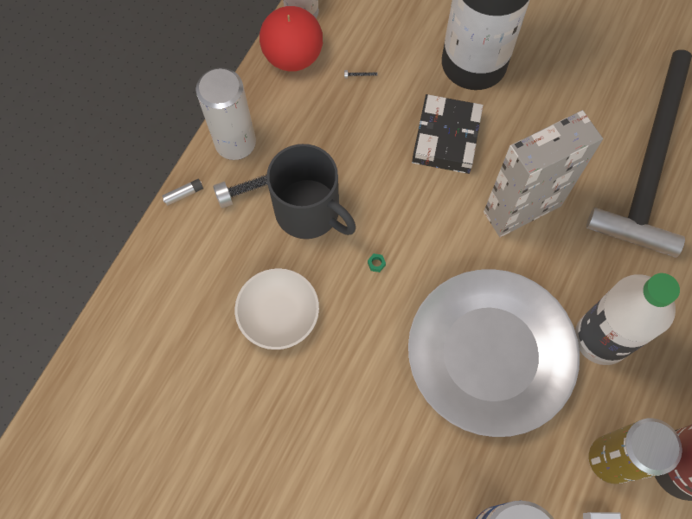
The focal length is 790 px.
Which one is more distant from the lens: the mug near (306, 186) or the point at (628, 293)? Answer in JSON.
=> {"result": "mug near (306, 186)"}
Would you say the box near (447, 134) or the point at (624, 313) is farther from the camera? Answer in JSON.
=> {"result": "box near (447, 134)"}
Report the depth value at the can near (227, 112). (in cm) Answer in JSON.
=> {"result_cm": 88.7}
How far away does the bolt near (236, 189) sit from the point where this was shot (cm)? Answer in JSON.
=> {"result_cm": 96.3}
